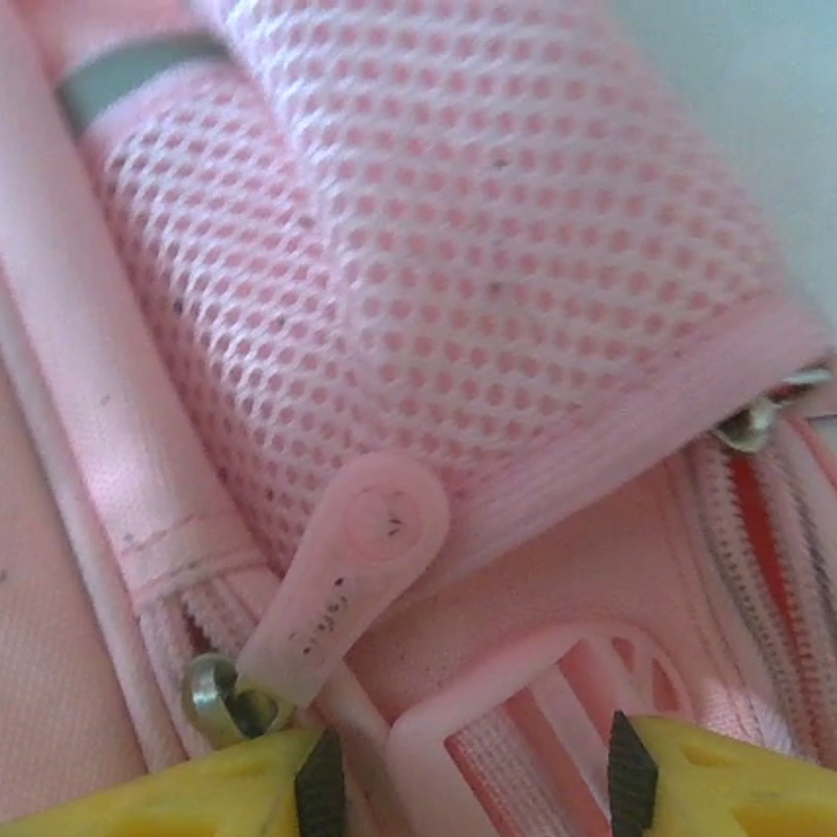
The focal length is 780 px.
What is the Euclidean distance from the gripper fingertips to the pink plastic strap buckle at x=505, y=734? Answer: 0.006 m
